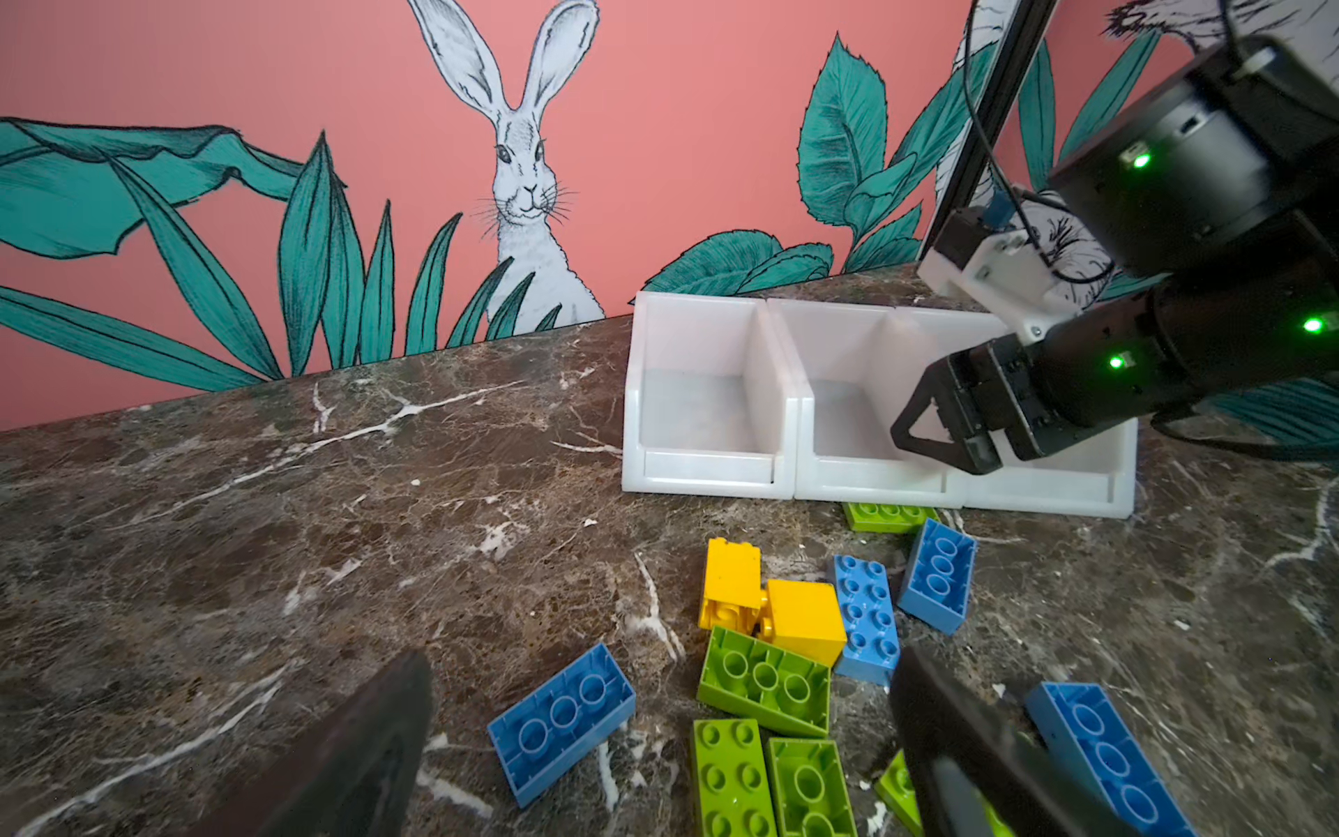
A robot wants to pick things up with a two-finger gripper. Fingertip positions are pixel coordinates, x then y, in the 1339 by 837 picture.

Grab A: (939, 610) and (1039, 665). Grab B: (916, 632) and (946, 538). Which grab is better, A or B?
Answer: B

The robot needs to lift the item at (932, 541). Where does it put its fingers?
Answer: [[888, 557], [976, 603]]

